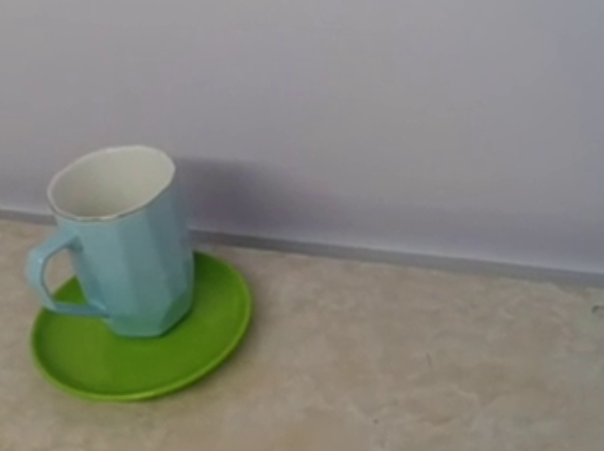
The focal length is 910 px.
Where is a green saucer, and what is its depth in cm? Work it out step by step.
Location: (97, 364)
Edge pixels: (46, 373), (249, 298)
Size in the image = √((249 − 46)² + (373 − 298)²) = 216 px
True size ≈ 14.3 cm
Distance = focal length × true size ÷ size in the image = 910 × 14.3 ÷ 216 = 60.2 cm
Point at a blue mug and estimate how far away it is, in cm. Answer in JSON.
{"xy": [122, 228], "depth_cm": 54.1}
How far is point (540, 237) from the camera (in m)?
0.619
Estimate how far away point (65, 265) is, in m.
0.705
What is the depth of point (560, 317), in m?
0.568
